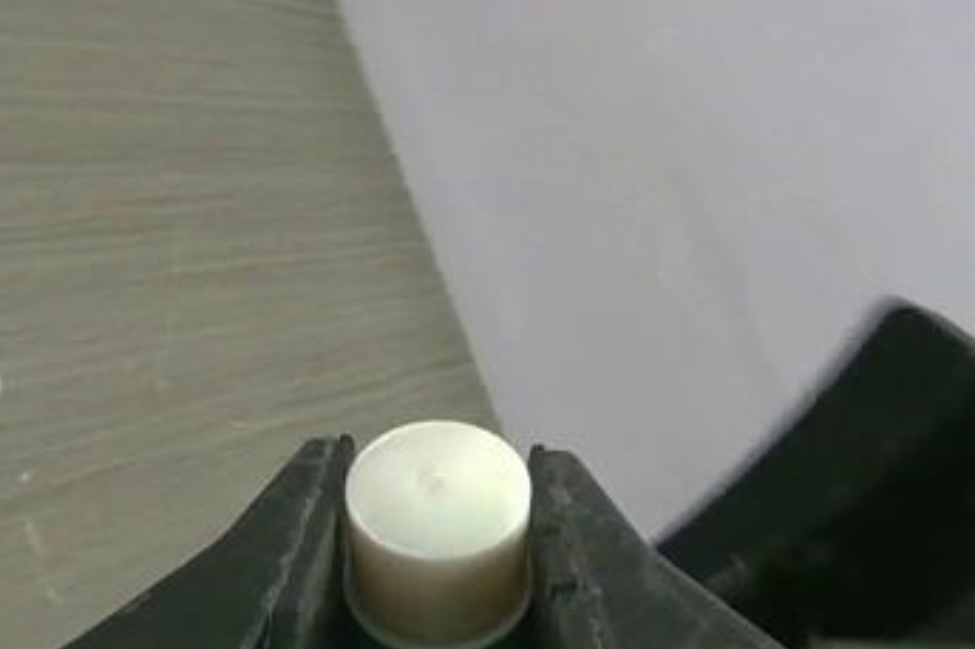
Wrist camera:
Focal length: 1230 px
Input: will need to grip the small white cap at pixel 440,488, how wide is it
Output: 17 millimetres
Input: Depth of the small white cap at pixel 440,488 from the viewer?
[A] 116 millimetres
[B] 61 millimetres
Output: [A] 116 millimetres
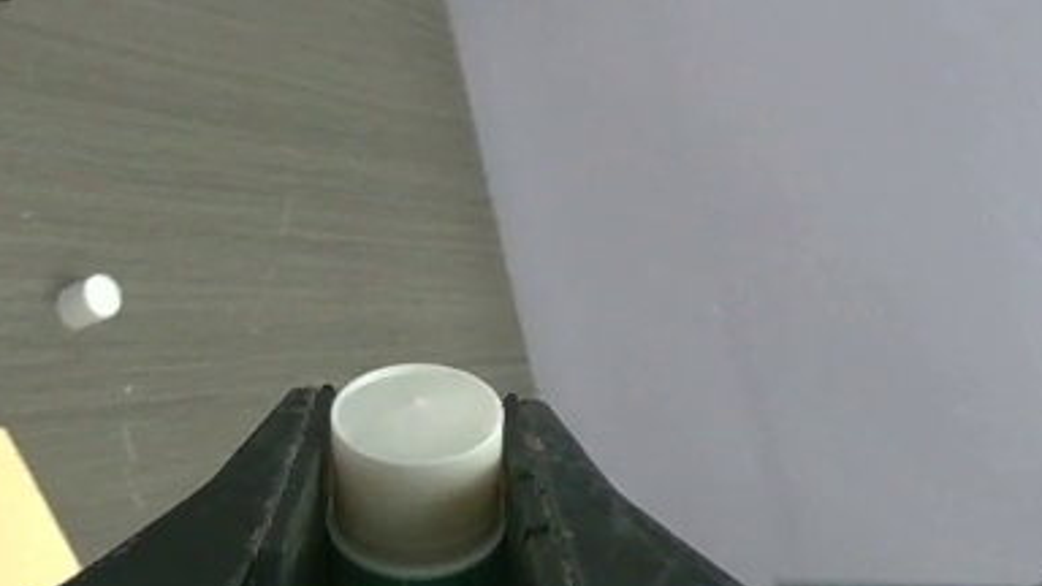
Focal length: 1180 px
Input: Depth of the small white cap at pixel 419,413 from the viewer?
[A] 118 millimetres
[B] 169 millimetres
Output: [A] 118 millimetres
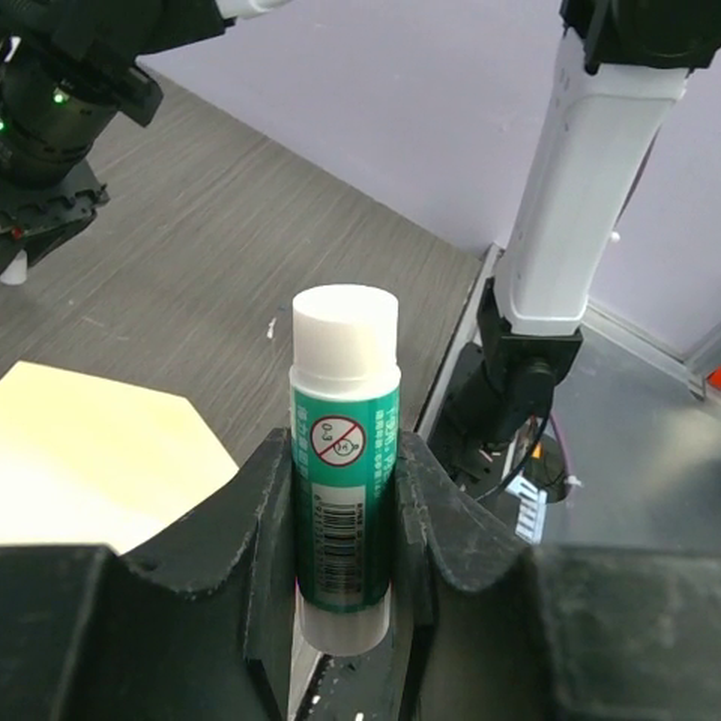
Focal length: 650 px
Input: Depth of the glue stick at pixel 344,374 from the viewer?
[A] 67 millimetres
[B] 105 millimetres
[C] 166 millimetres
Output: [B] 105 millimetres
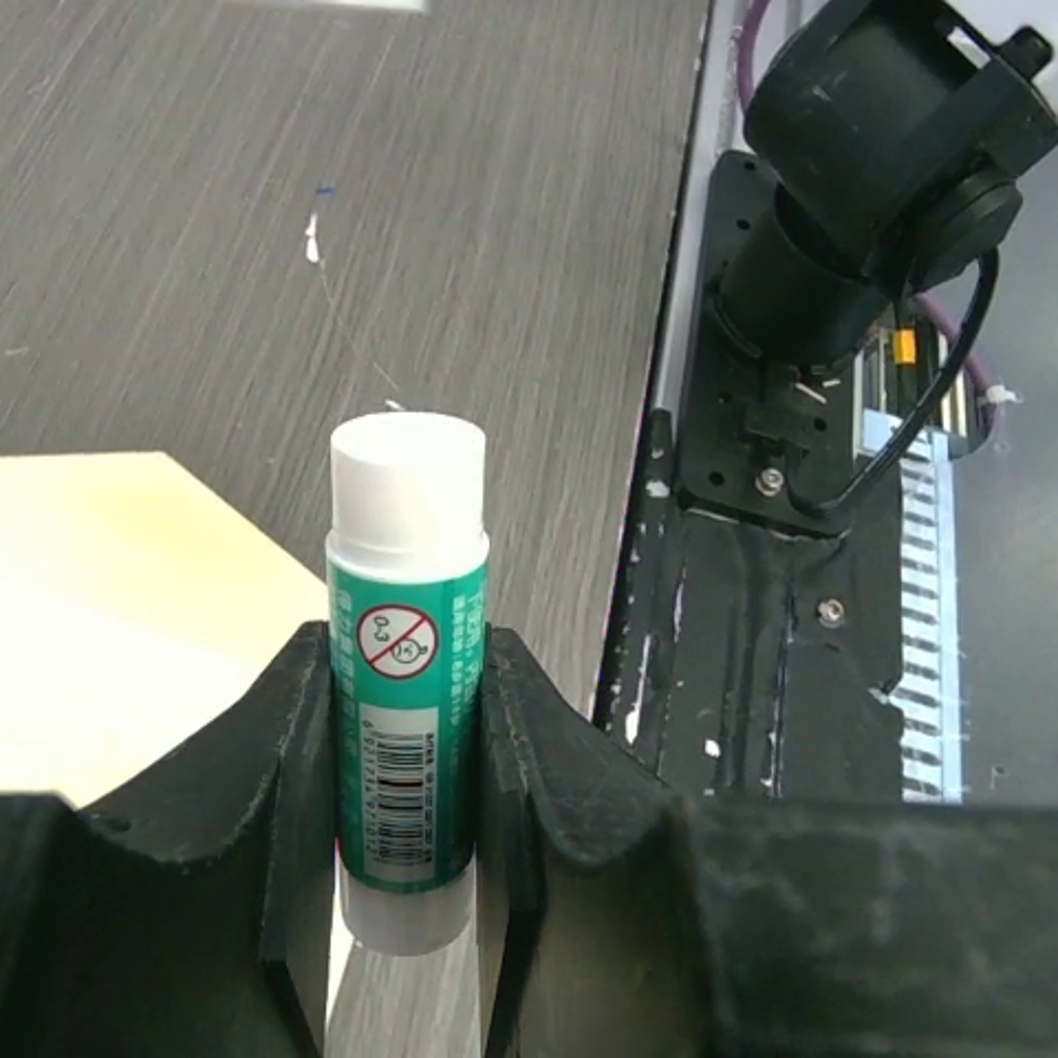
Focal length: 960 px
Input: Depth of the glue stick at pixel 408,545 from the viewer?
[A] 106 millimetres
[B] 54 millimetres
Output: [A] 106 millimetres
